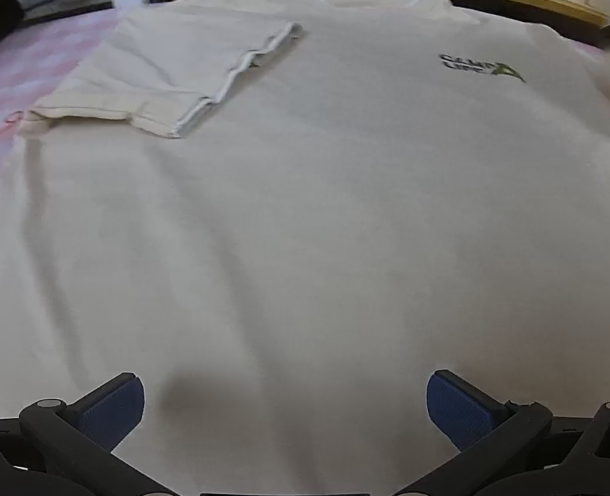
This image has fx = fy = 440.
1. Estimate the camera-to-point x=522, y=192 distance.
23 cm.
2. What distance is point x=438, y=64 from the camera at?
33 cm.
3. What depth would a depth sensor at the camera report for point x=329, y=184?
23 cm.
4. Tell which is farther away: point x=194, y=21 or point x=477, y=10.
Point x=477, y=10.
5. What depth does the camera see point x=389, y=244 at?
21 cm.
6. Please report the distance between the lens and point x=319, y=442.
15 cm.
